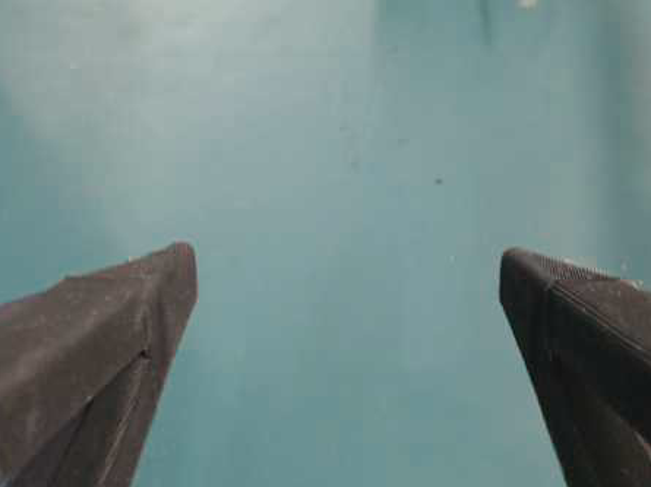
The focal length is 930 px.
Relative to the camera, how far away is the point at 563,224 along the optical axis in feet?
0.91

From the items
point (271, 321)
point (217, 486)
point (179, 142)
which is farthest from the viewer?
point (179, 142)

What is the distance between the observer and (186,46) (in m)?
0.30

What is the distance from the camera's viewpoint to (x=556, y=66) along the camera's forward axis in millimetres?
306

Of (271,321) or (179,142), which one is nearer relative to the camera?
(271,321)

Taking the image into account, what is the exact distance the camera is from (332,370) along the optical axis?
255mm

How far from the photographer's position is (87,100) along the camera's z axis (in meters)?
0.29

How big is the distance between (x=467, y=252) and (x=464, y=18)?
8.9 cm

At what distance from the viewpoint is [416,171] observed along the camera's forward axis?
11.23 inches

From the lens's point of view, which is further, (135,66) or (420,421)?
(135,66)

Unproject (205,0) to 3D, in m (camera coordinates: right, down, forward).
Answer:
(-0.041, -0.082, 0.314)

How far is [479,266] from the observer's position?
0.27 metres

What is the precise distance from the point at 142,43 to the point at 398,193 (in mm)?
99

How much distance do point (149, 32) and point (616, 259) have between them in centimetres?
16.5

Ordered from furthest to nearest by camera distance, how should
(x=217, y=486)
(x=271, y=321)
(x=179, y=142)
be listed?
(x=179, y=142)
(x=271, y=321)
(x=217, y=486)

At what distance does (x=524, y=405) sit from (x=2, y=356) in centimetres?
17.3

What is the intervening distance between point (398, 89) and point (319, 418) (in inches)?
4.40

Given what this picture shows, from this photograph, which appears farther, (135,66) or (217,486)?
(135,66)

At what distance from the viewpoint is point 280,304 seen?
26.3 cm

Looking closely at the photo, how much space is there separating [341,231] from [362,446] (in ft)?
0.21

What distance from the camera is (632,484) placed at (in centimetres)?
12.7

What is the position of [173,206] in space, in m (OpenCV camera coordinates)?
(-0.045, -0.011, 0.277)

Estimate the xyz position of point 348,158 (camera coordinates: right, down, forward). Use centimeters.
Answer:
(0.7, -2.6, 28.7)
